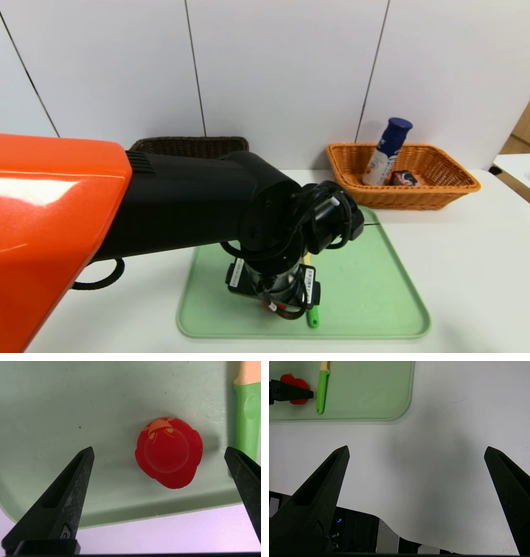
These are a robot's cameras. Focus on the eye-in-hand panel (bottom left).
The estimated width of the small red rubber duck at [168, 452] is 5 centimeters.
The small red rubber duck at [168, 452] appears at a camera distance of 10 centimeters.
